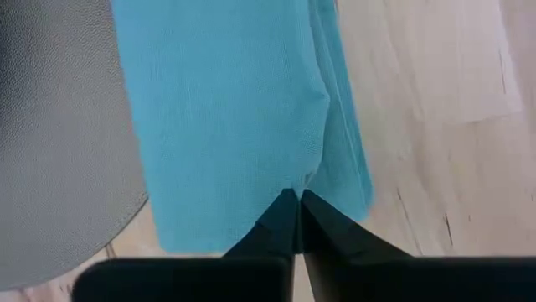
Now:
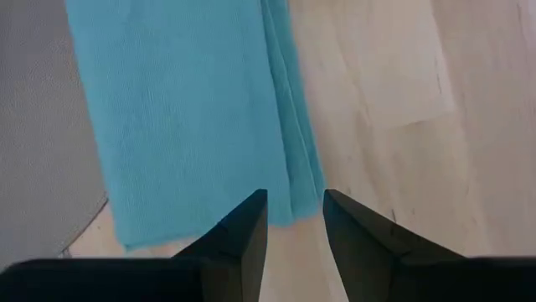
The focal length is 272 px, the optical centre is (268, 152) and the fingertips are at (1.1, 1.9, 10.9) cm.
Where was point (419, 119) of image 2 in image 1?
[481, 118]
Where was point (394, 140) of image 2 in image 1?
[451, 140]
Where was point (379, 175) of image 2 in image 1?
[433, 178]
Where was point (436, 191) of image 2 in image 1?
[498, 196]
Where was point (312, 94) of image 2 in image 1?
[361, 92]
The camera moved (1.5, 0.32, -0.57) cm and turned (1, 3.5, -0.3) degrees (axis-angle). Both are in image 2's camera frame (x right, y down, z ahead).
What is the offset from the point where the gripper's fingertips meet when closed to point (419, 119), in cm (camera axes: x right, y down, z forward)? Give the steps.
In image 1: (481, 118)
Lens distortion: small
Corrected for the turn = (481, 118) rotated by (-1, -3.5, 0.3) degrees = (455, 125)
Disparity in x = 455 − 419 = 36 px
Pixels from centre = 455 − 268 = 187 px
Depth = (focal length × move right − pixels from centre × move ahead) ÷ disparity = (272 × 1.5 − 187 × (-0.57)) ÷ 36 = (408 − (-106.59)) ÷ 36 = 514.59 ÷ 36 = 14.3 cm
Right of the camera = (x − centre x) × depth ÷ focal length = (419 − 268) × 14.3 ÷ 272 = 7.9 cm
Down from the camera = (y − centre y) × depth ÷ focal length = (119 − 152) × 14.3 ÷ 272 = -1.7 cm
From the fingertips = (right, down, depth) − fingertips = (7.9, -1.7, 14.3) − (1.1, 1.9, 10.9) = (6.8, -3.6, 3.4) cm
Would the fingertips close on that exact spot? no
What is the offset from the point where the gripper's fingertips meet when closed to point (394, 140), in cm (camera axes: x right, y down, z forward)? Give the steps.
In image 1: (451, 140)
Lens distortion: small
Corrected for the turn = (451, 140) rotated by (-1, -3.5, 0.3) degrees = (428, 146)
Disparity in x = 428 − 394 = 34 px
Pixels from centre = 428 − 268 = 160 px
Depth = (focal length × move right − pixels from centre × move ahead) ÷ disparity = (272 × 1.5 − 160 × (-0.57)) ÷ 34 = (408 − (-91.2)) ÷ 34 = 499.2 ÷ 34 = 14.7 cm
Right of the camera = (x − centre x) × depth ÷ focal length = (394 − 268) × 14.7 ÷ 272 = 6.8 cm
Down from the camera = (y − centre y) × depth ÷ focal length = (140 − 152) × 14.7 ÷ 272 = -0.6 cm
From the fingertips = (right, down, depth) − fingertips = (6.8, -0.6, 14.7) − (1.1, 1.9, 10.9) = (5.7, -2.5, 3.8) cm
Would the fingertips close on that exact spot? no
